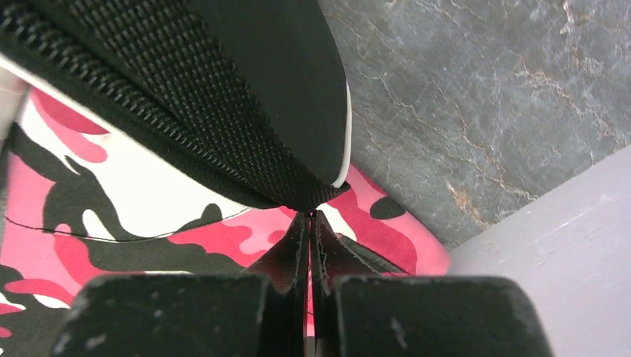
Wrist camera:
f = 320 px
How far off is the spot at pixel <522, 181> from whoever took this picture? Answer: Approximately 0.25 m
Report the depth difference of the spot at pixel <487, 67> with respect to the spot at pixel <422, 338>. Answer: Approximately 0.16 m
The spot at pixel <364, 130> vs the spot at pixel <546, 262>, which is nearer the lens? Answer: The spot at pixel <364, 130>
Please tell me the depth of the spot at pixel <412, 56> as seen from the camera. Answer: Approximately 0.18 m
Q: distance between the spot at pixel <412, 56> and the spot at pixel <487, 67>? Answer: Approximately 0.05 m
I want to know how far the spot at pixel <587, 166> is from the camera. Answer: Approximately 0.25 m
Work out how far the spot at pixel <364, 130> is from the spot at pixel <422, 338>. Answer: Approximately 0.17 m
